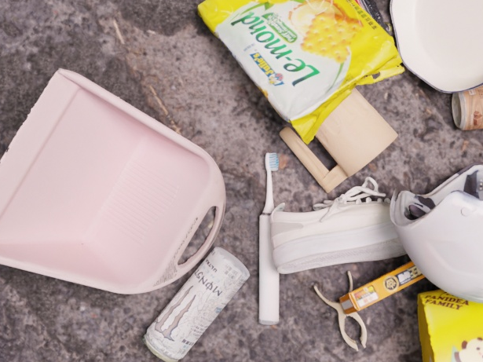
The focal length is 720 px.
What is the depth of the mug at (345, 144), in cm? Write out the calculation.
Edge pixels: (303, 165), (374, 107)
Physical size parallel to the image plane ≈ 11.7 cm
Apparent size = √((374 - 303)² + (165 - 107)²) = 92 px
Depth = focal length · physical size / apparent size = 720 · 11.7 / 92 = 91.6 cm
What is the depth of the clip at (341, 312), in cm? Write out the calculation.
Edge pixels: (314, 283), (365, 348)
Physical size parallel to the image plane ≈ 10.7 cm
Apparent size = √((365 - 314)² + (348 - 283)²) = 83 px
Depth = focal length · physical size / apparent size = 720 · 10.7 / 83 = 92.8 cm
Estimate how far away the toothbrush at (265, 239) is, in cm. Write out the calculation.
Edge pixels: (269, 153), (268, 325)
Physical size parallel to the image plane ≈ 22.3 cm
Apparent size = √((269 - 268)² + (325 - 153)²) = 172 px
Depth = focal length · physical size / apparent size = 720 · 22.3 / 172 = 93.3 cm
